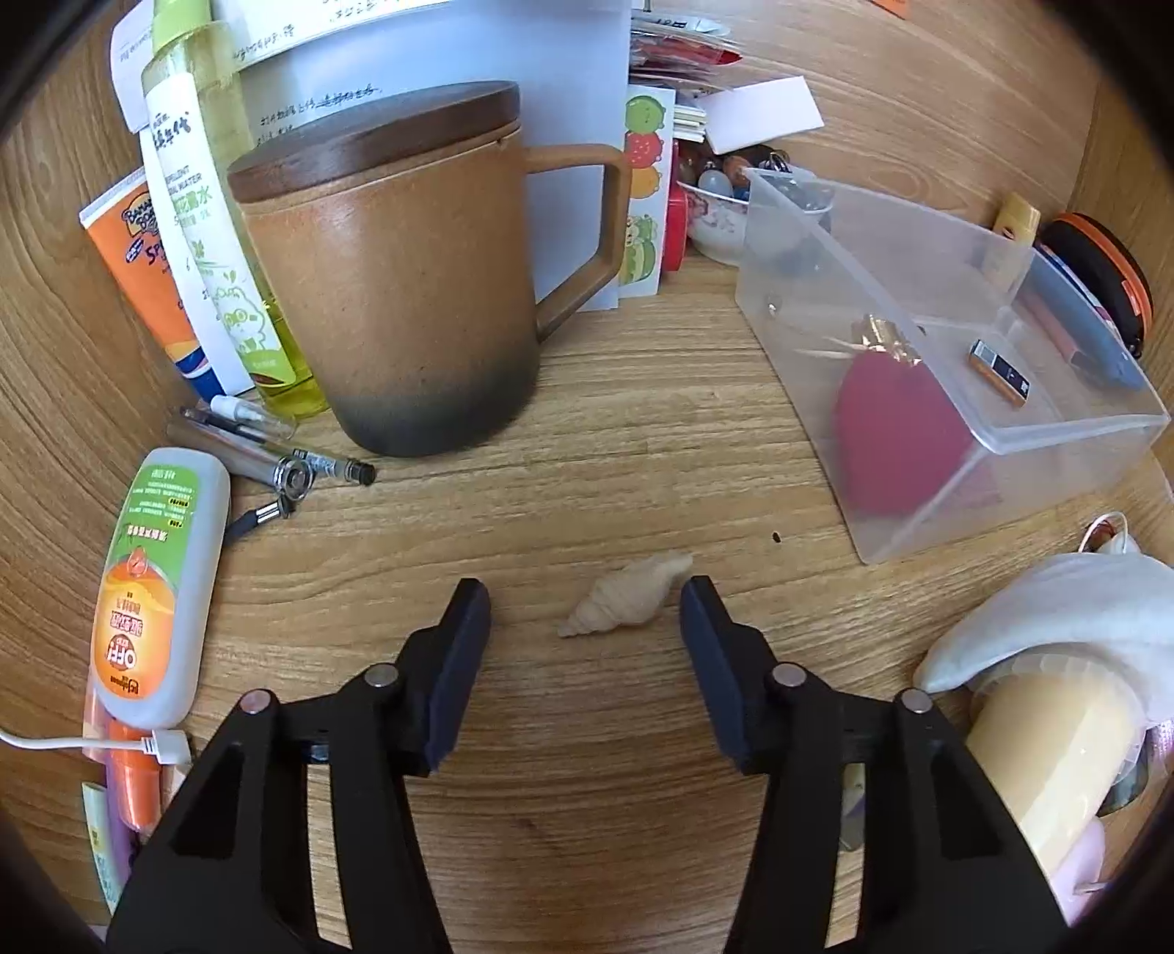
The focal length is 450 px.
depth check: moving the dark wooden lid to the small cream spiral seashell, does it go closer to the camera or farther from it? Answer: Farther
Given that the dark wooden lid won't move, must the small cream spiral seashell go left or right to reach it? Answer: Left
Using the dark wooden lid as the anchor, which vertical direction in the image is the small cream spiral seashell? Answer up or down. Answer: Down
